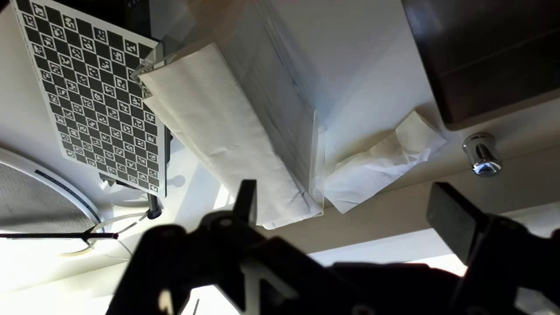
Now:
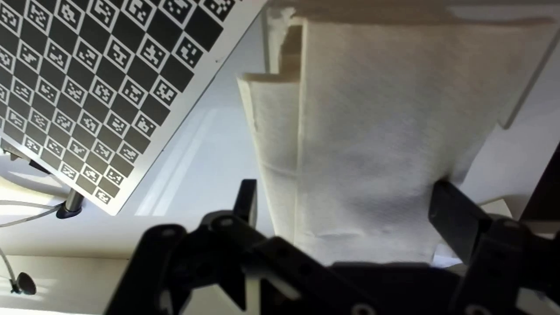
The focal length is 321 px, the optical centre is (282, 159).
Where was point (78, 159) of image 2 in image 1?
[133, 170]
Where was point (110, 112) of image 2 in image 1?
[134, 137]
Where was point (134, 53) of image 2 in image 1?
[130, 104]
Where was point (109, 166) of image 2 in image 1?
[148, 168]
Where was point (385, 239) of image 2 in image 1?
[241, 151]
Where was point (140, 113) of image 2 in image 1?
[145, 132]
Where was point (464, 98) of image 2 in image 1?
[214, 80]
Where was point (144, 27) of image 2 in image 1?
[127, 91]
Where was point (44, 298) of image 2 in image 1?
hidden
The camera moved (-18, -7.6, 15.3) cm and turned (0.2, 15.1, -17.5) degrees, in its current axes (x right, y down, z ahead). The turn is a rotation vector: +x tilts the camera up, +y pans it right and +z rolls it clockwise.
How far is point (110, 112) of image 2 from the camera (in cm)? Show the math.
Match in image 1: (134, 137)
Lens distortion: small
Corrected for the turn = (134, 137) rotated by (-0.2, -15.1, 17.5) degrees = (33, 69)
Shift in x = 33 - 110 = -77 px
Pixels from centre = 33 - 282 = -249 px
Depth = (focal length * move right - pixels from centre * move ahead) / shift = (321 * (-18) - (-249) * 15.3) / (-77) = (-5778 - (-3809.7)) / (-77) = -1968.3 / (-77) = 25.6 cm
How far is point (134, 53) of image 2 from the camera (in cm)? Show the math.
Match in image 1: (130, 104)
Lens distortion: small
Corrected for the turn = (130, 104) rotated by (-0.2, -15.1, 17.5) degrees = (40, 31)
Shift in x = 40 - 134 = -94 px
Pixels from centre = 40 - 282 = -242 px
Depth = (focal length * move right - pixels from centre * move ahead) / shift = (321 * (-18) - (-242) * 15.3) / (-94) = (-5778 - (-3702.6)) / (-94) = -2075.4 / (-94) = 22.1 cm
